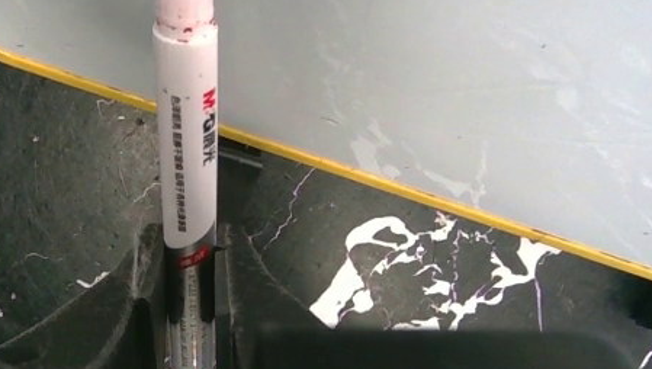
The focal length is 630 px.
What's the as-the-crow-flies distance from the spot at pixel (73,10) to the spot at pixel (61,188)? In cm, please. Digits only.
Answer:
9
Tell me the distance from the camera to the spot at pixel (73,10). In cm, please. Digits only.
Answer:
13
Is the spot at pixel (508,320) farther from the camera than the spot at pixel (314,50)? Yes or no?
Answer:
yes
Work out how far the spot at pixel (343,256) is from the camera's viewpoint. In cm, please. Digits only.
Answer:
21
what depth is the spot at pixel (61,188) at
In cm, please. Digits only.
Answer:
20
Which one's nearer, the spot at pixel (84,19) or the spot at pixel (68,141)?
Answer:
spot at pixel (84,19)
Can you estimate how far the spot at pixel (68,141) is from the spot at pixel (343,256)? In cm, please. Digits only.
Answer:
10
